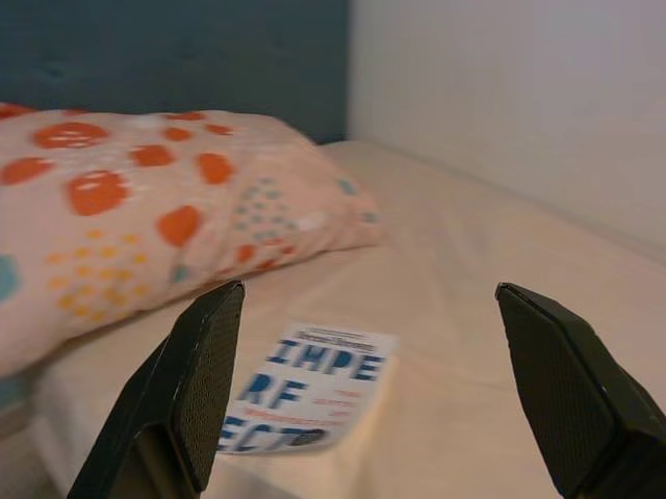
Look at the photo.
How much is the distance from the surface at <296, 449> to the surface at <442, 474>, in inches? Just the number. 5.7
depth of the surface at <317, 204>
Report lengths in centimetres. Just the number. 64.0
